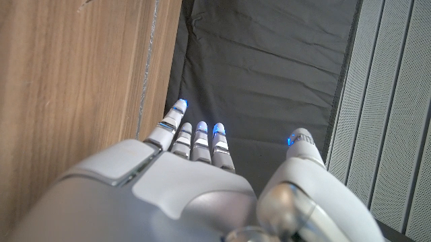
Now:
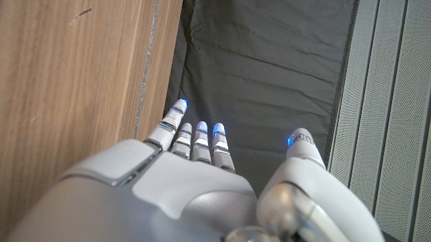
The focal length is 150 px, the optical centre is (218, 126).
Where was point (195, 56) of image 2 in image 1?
[197, 46]
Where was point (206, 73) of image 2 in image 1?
[207, 63]
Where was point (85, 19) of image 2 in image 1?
[91, 6]
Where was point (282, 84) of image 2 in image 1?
[284, 75]
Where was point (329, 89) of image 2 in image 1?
[331, 80]
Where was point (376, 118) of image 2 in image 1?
[377, 111]
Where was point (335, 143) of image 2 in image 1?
[335, 137]
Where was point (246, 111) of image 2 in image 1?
[247, 102]
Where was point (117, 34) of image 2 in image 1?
[121, 22]
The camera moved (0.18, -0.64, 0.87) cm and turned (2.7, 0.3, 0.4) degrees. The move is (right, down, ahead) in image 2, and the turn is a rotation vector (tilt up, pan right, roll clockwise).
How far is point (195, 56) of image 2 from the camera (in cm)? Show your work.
Same point in image 1: (197, 46)
Lens distortion: small, but non-square pixels can throw off triangulation
Estimated depth ≈ 63.4 cm
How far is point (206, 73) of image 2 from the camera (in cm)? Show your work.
Same point in image 1: (207, 63)
Lens distortion: small, but non-square pixels can throw off triangulation
Estimated depth ≈ 64.3 cm
